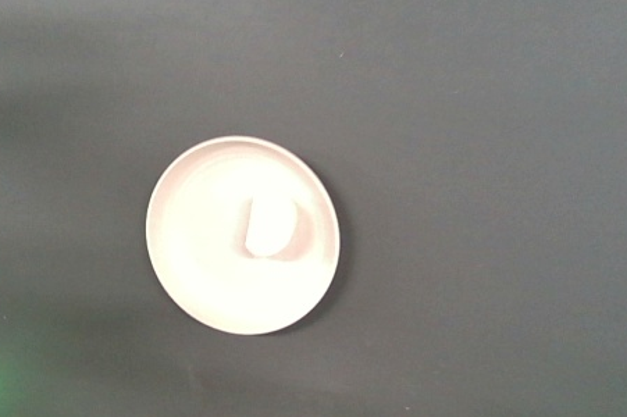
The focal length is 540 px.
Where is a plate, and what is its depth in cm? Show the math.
Location: (214, 289)
Edge pixels: (243, 136), (243, 334)
Size in the image = 334 - 136 = 198 px
Real size: about 19.5 cm
Distance from the camera = focal length * real size / size in the image = 540 * 19.5 / 198 = 53.2 cm
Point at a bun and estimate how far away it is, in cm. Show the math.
Location: (269, 230)
Edge pixels: (267, 255), (276, 194)
Size in the image = sqrt((276 - 267)^2 + (255 - 194)^2) = 62 px
Real size: about 5.8 cm
Distance from the camera = focal length * real size / size in the image = 540 * 5.8 / 62 = 50.5 cm
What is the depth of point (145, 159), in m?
0.55
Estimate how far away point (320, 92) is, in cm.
49.7
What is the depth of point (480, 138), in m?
0.48
